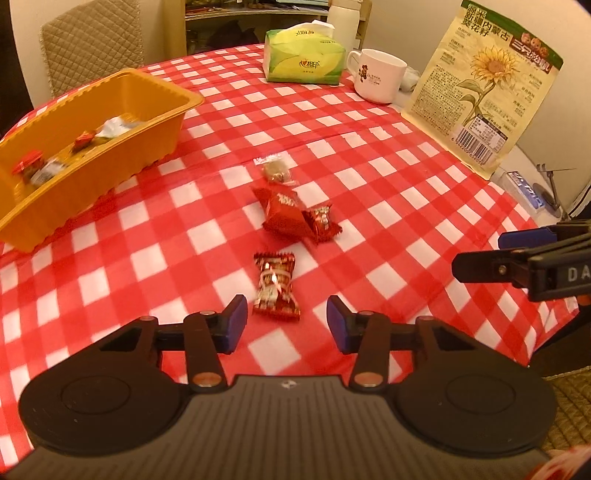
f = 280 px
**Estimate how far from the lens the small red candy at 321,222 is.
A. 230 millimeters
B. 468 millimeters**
A

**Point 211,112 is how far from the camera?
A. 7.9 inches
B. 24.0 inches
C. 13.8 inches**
C

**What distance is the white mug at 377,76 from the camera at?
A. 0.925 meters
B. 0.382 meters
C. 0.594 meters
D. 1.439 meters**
B

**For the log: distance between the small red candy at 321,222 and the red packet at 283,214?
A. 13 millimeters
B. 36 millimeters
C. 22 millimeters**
B

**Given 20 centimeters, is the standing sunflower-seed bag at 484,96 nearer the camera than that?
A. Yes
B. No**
B

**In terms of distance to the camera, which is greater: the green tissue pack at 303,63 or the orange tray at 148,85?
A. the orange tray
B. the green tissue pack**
B

